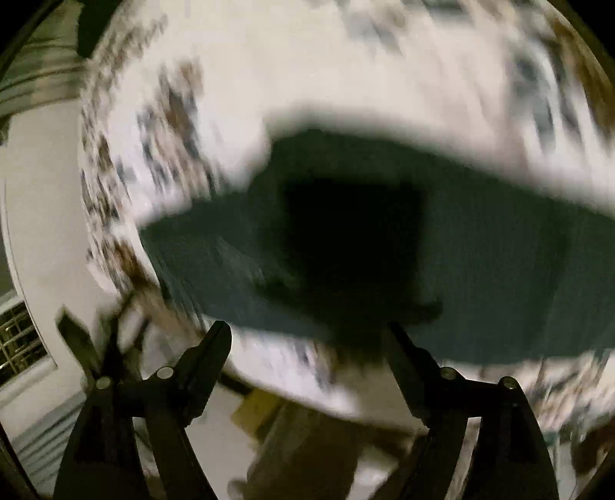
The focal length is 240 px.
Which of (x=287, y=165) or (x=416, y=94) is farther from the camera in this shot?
(x=287, y=165)

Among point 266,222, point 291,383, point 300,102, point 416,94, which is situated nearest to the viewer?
point 416,94

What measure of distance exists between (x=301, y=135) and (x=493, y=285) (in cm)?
17.6

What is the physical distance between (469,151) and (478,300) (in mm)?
109

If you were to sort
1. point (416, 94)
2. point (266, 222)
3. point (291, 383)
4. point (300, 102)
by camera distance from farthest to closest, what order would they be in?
point (291, 383), point (266, 222), point (300, 102), point (416, 94)

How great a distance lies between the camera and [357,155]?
140mm

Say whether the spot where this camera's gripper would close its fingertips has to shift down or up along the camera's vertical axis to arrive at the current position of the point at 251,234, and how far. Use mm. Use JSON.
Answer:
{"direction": "up", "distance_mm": 60}

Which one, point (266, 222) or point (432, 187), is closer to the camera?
point (432, 187)

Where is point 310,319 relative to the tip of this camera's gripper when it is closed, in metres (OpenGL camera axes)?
(0.004, -0.021, -0.094)

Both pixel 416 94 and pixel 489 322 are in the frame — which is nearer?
pixel 416 94

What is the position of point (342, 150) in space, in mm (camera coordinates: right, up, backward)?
(24, 72, -143)

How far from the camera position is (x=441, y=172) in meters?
0.118

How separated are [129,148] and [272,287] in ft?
1.042

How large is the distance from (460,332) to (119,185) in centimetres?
52.8

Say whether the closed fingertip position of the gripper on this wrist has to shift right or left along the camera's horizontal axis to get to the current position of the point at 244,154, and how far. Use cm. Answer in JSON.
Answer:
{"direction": "left", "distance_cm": 5.2}

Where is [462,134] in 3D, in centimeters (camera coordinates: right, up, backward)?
(9.3, 7.4, -10.2)

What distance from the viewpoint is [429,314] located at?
16.5 centimetres

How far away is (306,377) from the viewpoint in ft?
0.935

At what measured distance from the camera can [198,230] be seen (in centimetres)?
24.1

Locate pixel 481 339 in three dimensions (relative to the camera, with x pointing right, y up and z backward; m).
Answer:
(0.151, -0.068, -0.153)

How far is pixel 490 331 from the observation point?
147mm

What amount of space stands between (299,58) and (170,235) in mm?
256

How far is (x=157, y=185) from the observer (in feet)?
0.821

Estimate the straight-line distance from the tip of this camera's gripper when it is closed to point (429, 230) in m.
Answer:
0.097

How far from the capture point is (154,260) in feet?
1.068

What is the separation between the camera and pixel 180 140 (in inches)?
7.99

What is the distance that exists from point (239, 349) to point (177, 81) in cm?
36.5
